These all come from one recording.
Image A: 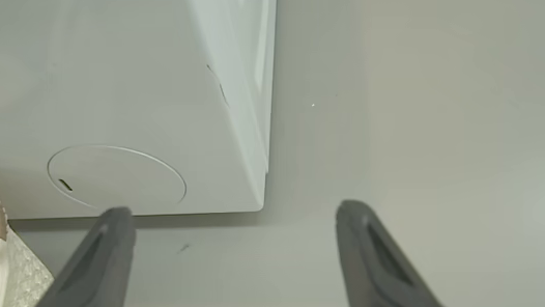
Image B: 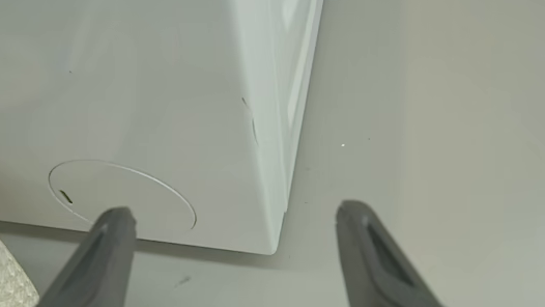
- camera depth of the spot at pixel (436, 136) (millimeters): 489
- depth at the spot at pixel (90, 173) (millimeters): 335
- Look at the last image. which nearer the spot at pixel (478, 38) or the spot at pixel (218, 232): spot at pixel (218, 232)
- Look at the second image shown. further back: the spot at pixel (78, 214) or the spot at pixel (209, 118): spot at pixel (78, 214)
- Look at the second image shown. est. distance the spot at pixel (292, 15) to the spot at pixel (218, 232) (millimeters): 165
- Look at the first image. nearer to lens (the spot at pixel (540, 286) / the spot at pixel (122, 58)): spot at pixel (122, 58)
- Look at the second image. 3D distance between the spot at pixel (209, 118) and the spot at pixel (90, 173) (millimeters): 119
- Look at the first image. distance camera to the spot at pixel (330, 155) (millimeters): 491
